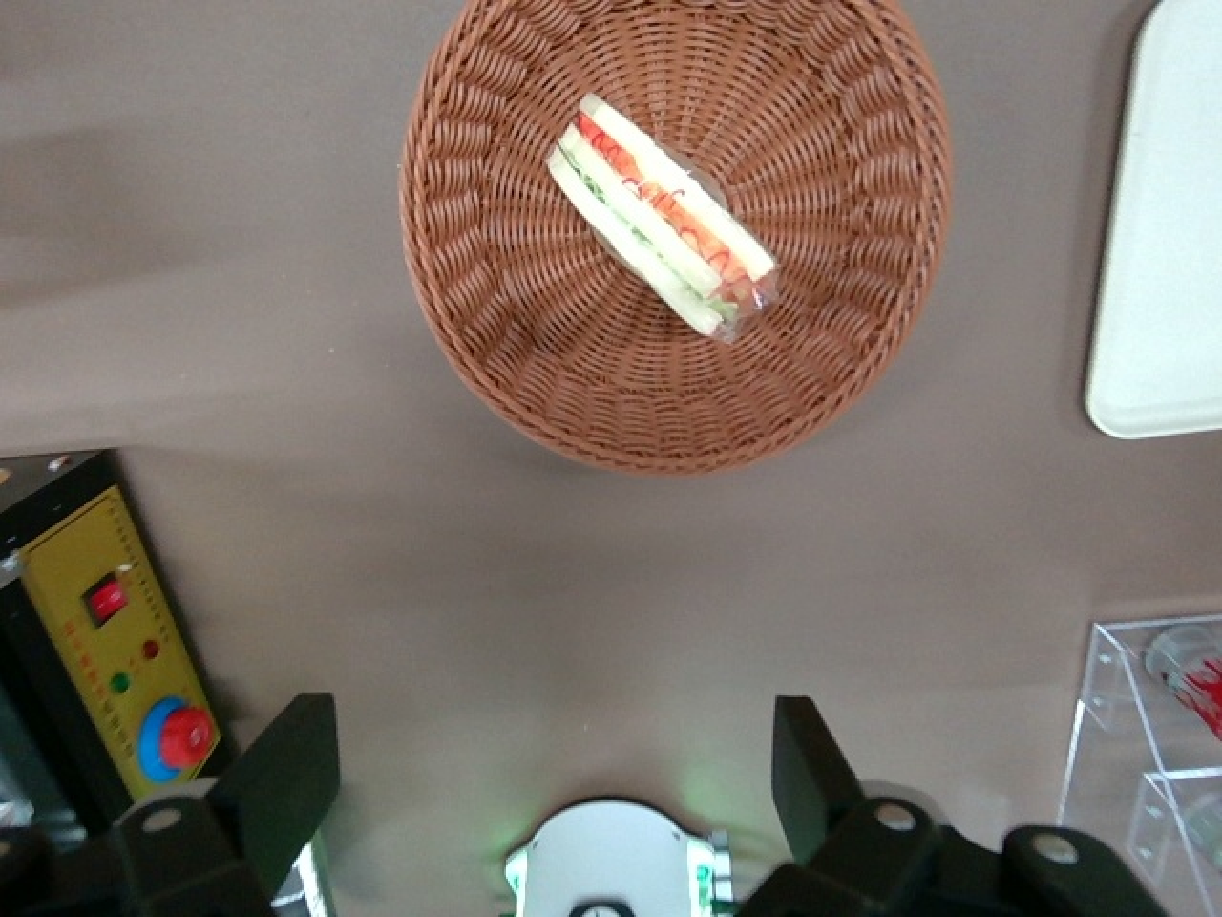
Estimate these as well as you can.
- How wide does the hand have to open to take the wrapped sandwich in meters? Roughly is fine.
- 0.05 m.
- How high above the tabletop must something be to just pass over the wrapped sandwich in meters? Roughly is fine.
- 0.13 m.
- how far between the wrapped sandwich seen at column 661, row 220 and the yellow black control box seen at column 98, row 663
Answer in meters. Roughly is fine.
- 0.44 m.
